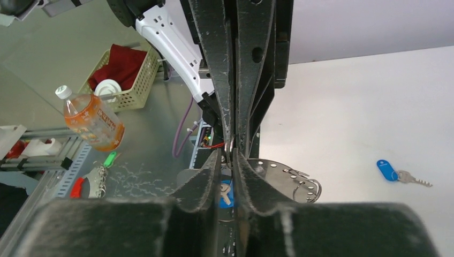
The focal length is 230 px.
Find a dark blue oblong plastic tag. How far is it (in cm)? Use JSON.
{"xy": [383, 165], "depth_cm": 44.7}
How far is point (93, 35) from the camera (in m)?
1.042
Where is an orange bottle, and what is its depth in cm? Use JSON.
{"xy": [92, 120], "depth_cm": 56.2}
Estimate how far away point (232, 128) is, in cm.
15.9
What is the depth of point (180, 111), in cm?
68.6
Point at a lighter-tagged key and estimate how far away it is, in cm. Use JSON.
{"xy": [406, 178], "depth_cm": 42.7}
